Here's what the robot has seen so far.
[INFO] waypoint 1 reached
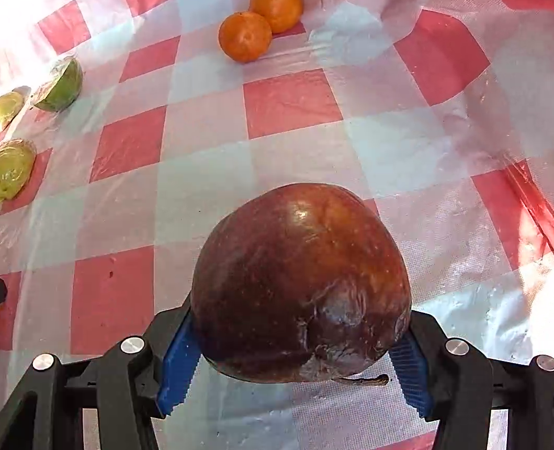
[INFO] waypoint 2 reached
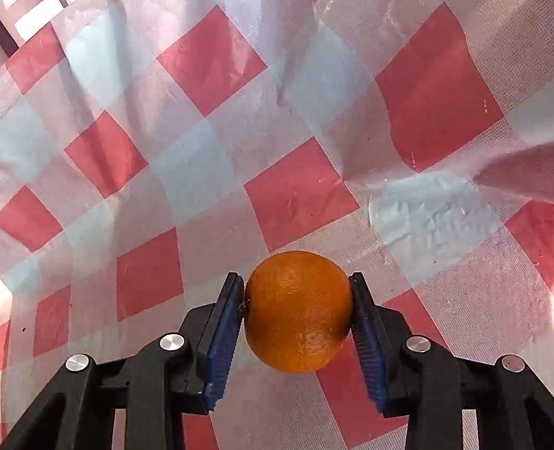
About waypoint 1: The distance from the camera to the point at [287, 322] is 67 mm.
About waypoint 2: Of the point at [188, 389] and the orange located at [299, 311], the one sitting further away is the orange located at [299, 311].
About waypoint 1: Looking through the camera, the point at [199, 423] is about 117 mm away.
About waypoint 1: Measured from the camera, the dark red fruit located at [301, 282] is 68 mm away.
